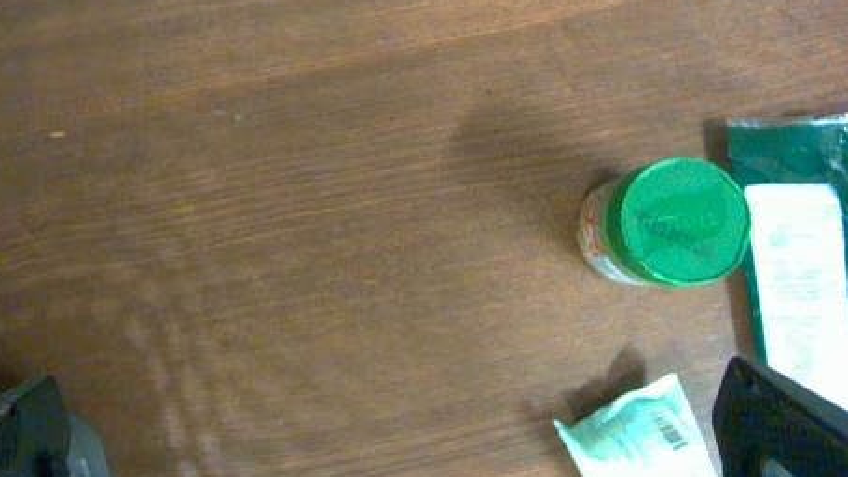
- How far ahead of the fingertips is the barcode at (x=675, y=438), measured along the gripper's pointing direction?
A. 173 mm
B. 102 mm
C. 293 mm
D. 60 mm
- A.
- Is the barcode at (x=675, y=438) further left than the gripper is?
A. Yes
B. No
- B.
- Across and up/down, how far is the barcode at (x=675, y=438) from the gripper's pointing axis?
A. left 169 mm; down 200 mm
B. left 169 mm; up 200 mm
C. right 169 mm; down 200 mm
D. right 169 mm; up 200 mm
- C.
